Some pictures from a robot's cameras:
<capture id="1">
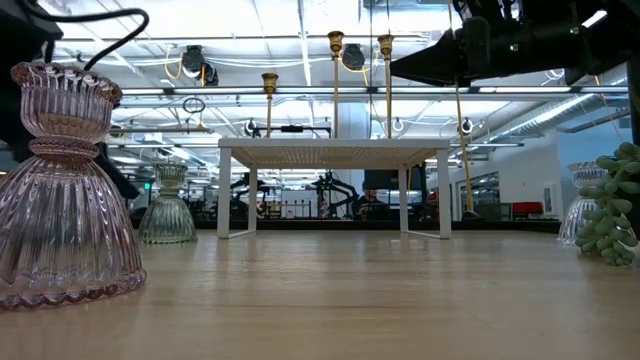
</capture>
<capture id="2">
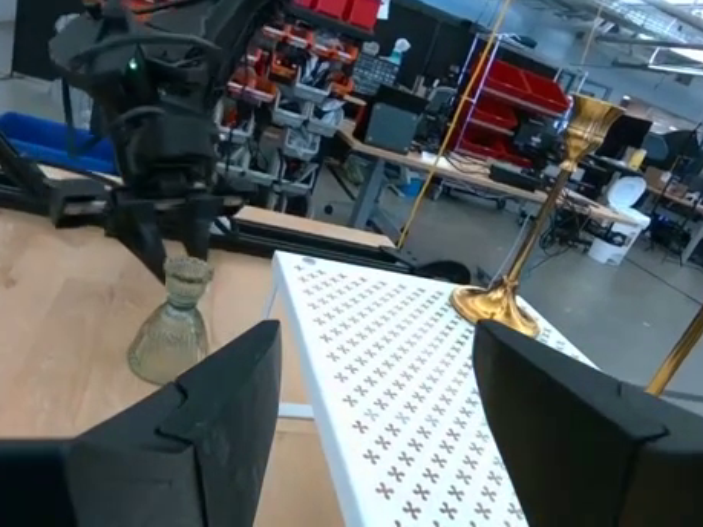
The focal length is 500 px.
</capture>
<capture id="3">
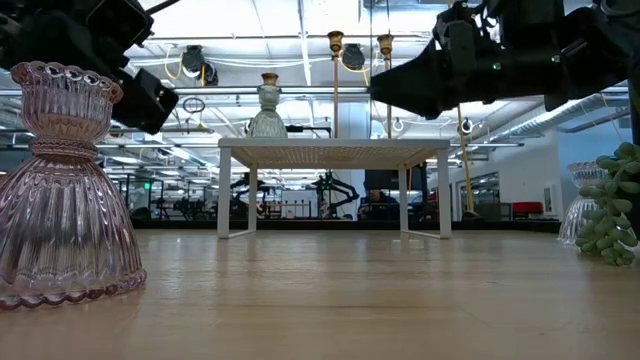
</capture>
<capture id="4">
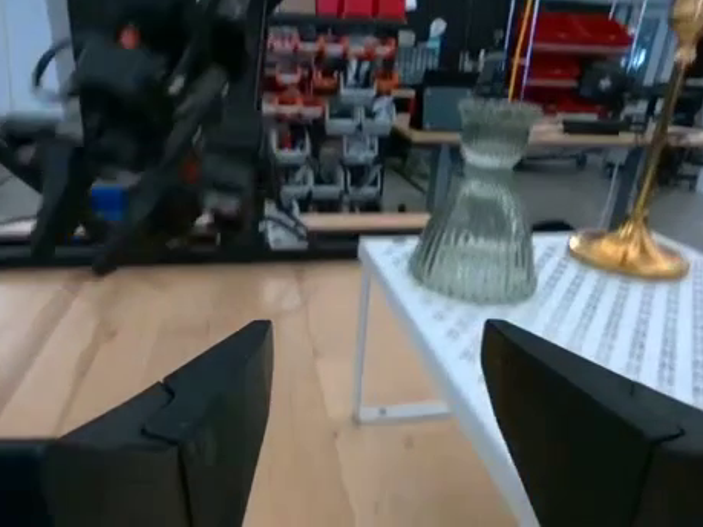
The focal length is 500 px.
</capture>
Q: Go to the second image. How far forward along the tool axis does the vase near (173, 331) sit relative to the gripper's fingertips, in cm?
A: 27.7cm
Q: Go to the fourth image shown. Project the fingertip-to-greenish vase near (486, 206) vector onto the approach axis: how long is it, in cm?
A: 16.2cm
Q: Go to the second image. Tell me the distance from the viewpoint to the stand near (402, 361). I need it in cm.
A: 27.4cm
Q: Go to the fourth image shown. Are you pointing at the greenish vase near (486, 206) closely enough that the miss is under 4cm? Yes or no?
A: no
